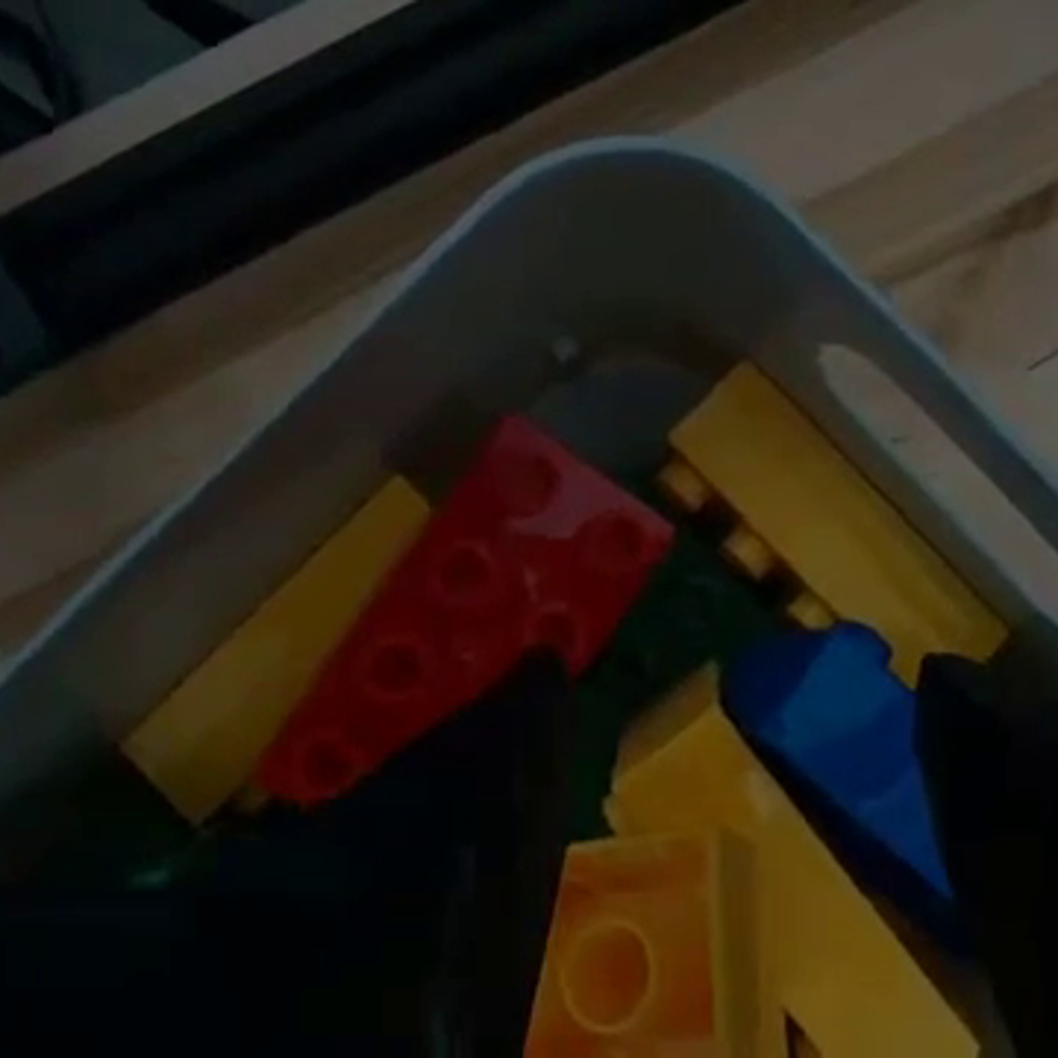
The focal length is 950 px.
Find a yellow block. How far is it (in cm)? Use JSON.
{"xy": [198, 745], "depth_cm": 15.0}
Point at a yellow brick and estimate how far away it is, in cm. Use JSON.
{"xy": [862, 1000], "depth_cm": 13.2}
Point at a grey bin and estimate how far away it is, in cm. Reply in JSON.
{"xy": [627, 239], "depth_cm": 13.4}
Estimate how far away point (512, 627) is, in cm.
14.0
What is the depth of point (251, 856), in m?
0.061
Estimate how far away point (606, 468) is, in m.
0.183
